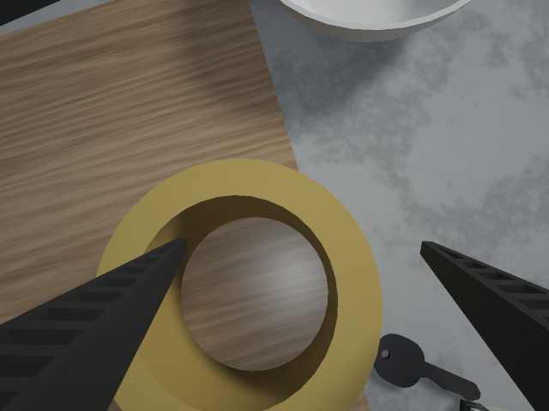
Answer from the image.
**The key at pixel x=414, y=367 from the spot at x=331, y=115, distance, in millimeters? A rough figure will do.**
About 136 millimetres.

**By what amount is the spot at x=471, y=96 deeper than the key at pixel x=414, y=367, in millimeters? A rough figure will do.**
About 29 millimetres.

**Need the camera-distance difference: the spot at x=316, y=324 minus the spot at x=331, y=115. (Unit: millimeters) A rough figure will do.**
About -26 millimetres.

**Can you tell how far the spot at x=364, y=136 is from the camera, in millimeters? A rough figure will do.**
About 172 millimetres.

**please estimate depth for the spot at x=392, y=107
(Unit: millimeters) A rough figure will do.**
About 175 millimetres.

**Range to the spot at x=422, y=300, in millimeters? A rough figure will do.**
About 152 millimetres.

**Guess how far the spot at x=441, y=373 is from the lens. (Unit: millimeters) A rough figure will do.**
About 142 millimetres.

